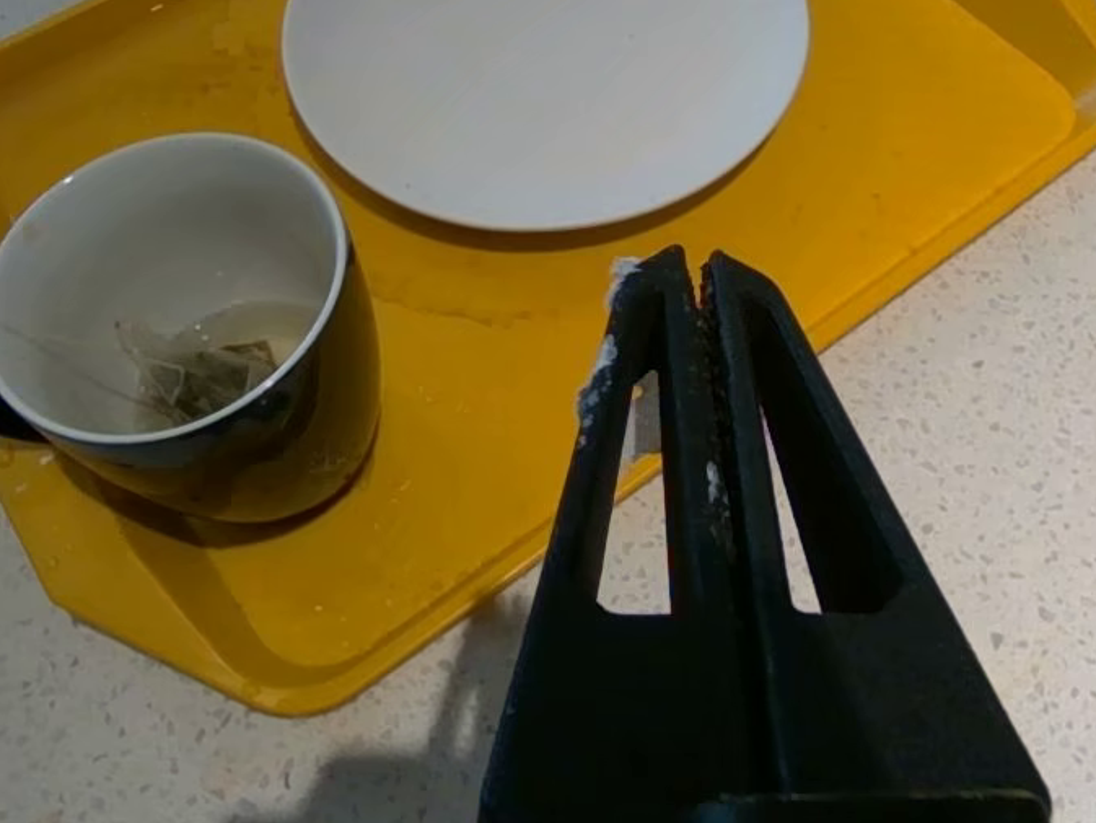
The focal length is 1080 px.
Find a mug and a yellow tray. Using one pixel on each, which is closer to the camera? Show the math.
Mug: pixel (186, 233), depth ≈ 30.3 cm
Yellow tray: pixel (961, 90), depth ≈ 41.6 cm
Comparison: 30.3 < 41.6
Closer: mug
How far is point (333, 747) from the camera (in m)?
0.30
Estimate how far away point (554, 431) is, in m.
0.34
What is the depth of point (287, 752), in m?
0.30
